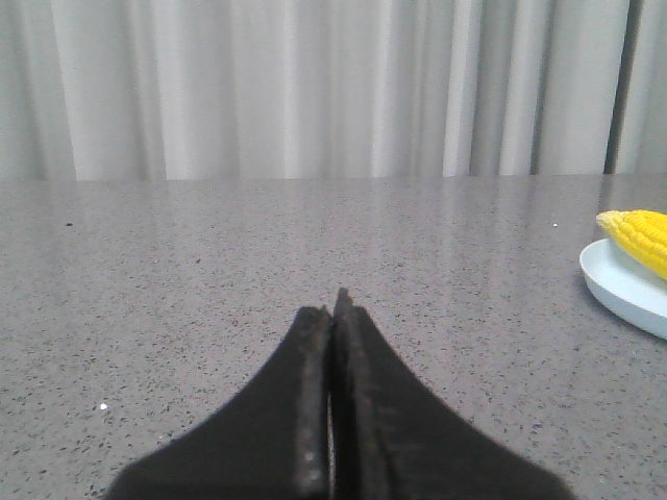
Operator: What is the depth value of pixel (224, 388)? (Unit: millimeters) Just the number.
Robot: 279
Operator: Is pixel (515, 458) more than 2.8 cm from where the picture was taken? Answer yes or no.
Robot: yes
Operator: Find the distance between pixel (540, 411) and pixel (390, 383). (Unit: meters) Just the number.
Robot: 0.211
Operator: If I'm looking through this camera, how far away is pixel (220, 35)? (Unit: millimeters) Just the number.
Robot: 693
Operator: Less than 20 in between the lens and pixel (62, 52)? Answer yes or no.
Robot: no
